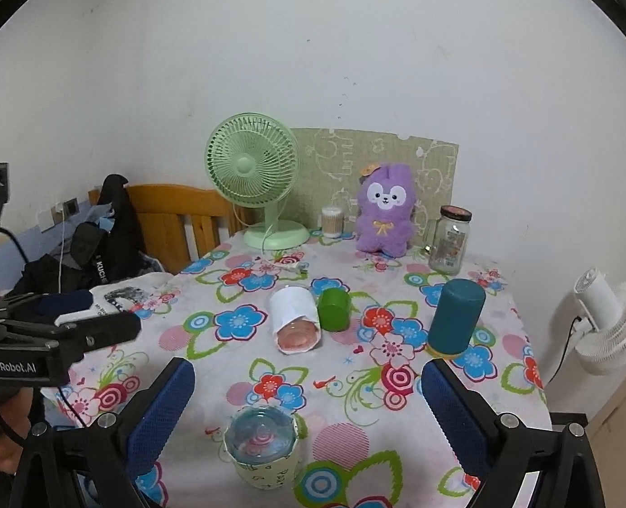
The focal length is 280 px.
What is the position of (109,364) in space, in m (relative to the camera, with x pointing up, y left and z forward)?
(-0.158, 0.309, 0.311)

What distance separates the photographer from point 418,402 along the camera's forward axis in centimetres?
28.3

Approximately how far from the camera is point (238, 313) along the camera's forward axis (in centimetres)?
44.5

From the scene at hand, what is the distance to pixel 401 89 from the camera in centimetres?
57.2

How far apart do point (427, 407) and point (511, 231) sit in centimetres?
56.7

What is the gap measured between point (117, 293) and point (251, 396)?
0.550 m

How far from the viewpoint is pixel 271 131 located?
1.723ft

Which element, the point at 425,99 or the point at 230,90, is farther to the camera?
the point at 230,90

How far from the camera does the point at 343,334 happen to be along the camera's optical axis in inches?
15.77

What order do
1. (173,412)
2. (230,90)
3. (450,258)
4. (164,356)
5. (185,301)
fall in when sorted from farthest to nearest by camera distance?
(230,90)
(450,258)
(185,301)
(164,356)
(173,412)

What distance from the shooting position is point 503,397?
26.9 centimetres

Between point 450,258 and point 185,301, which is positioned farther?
point 450,258

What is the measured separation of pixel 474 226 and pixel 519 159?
8.89 inches

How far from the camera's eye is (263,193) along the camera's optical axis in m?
0.590

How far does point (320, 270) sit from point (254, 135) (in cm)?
31.5

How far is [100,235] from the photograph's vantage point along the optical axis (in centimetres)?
79.3

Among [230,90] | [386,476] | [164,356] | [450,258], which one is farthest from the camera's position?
[230,90]

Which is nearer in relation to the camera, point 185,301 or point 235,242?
point 185,301

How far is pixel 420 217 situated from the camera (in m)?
0.686

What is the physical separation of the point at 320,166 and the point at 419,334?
509 mm

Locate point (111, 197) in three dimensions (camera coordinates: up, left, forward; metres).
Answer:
(0.249, 0.796, 0.880)

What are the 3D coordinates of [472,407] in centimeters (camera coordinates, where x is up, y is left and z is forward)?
(-4.8, -5.3, 6.9)

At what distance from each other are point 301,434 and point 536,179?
76.0 centimetres
